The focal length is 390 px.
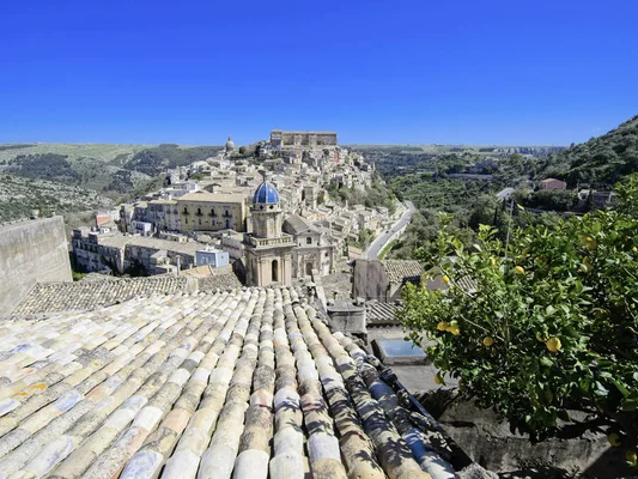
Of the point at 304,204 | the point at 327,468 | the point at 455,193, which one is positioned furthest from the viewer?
the point at 455,193

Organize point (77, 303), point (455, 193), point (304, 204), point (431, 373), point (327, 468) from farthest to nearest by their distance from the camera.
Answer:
point (455, 193) → point (304, 204) → point (77, 303) → point (431, 373) → point (327, 468)

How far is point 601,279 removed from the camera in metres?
2.95

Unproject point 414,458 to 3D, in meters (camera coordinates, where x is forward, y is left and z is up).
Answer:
(2.58, -0.62, -1.43)

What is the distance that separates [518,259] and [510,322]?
2.88ft

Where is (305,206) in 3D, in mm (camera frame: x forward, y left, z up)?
(63716, 2181, 5337)

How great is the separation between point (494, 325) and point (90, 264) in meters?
58.7

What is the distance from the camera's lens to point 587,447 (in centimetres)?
448

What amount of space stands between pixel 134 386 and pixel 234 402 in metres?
0.98

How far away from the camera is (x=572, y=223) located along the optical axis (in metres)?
3.51

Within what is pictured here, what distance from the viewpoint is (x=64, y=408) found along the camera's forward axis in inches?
119

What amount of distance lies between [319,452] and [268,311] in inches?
187

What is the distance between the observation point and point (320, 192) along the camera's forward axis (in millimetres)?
74337

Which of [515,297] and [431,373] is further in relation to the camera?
[431,373]

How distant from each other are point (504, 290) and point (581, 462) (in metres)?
3.29

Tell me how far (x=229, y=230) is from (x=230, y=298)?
138 ft

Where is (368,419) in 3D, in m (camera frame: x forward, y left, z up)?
(3.09, -0.38, -1.41)

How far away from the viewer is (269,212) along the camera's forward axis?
1928cm

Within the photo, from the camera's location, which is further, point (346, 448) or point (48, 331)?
point (48, 331)

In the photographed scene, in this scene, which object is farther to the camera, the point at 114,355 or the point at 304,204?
the point at 304,204

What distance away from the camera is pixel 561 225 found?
3.78 m

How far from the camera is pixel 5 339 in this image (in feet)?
14.7

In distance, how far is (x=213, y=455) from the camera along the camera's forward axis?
97.8 inches
